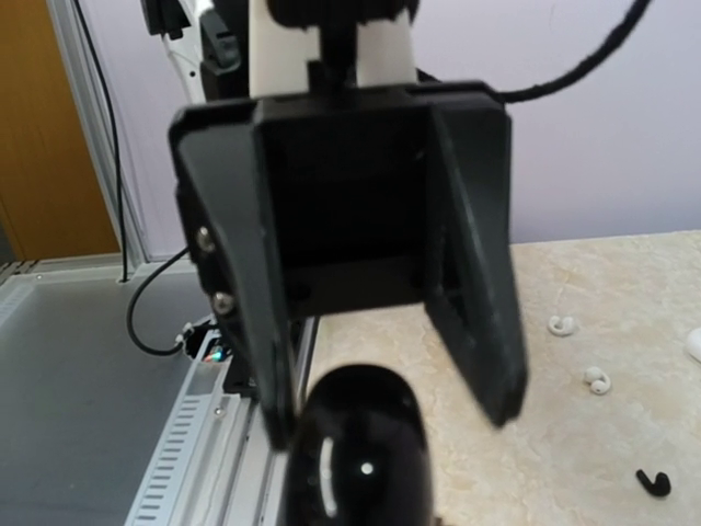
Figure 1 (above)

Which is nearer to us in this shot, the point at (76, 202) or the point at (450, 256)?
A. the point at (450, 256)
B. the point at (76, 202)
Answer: A
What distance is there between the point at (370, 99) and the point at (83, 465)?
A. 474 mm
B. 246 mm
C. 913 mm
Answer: A
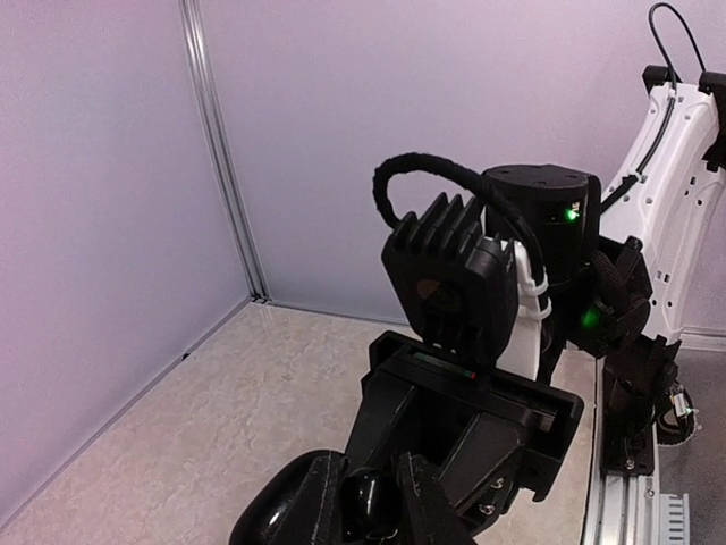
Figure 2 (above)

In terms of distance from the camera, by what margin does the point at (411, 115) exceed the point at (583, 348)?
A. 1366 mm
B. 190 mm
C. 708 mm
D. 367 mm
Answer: D
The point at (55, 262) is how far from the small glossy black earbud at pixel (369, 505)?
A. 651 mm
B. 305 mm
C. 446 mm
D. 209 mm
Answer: A
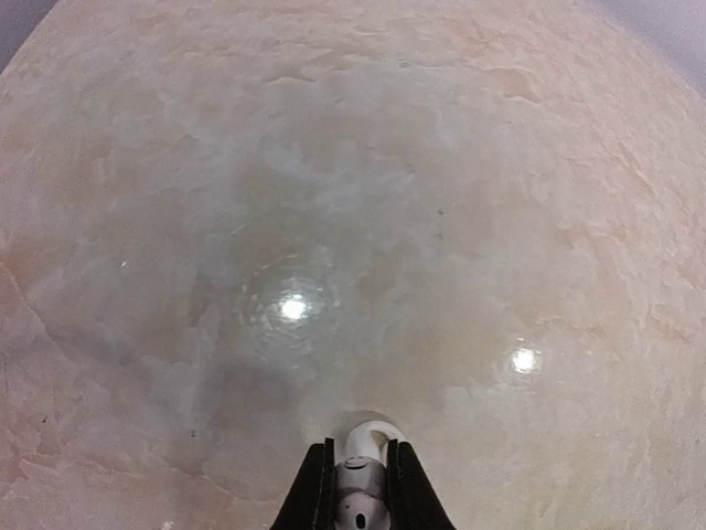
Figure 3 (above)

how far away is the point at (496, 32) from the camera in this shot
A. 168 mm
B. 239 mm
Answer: B
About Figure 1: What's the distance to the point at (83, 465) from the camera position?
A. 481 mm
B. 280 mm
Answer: A
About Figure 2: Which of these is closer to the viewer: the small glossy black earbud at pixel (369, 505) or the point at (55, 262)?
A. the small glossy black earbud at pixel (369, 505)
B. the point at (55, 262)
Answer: A
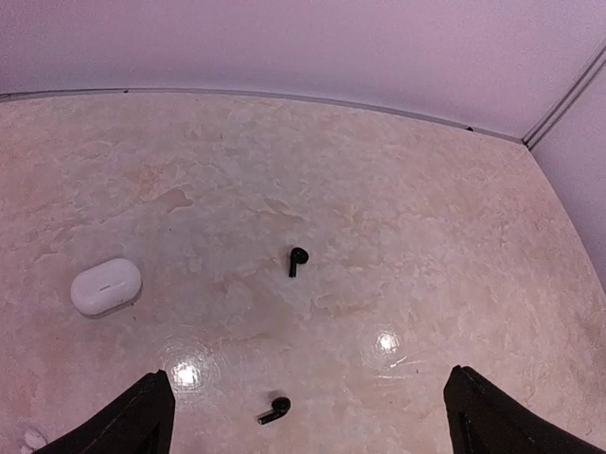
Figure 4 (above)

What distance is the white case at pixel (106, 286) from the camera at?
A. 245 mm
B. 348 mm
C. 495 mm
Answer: A
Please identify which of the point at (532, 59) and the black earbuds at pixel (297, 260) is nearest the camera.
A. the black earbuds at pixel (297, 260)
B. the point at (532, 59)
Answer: A
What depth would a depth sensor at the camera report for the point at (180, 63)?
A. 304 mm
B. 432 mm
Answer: B
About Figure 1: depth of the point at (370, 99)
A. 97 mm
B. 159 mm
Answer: B
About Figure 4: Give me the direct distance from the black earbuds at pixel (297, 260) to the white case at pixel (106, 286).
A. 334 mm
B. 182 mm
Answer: B
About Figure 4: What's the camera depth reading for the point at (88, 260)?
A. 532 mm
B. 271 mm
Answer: B
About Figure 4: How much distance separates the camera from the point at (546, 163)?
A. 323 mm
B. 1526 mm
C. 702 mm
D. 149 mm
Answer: C
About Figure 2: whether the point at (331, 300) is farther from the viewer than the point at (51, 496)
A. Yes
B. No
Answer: A
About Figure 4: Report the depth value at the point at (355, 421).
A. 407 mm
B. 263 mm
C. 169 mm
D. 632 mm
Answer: B
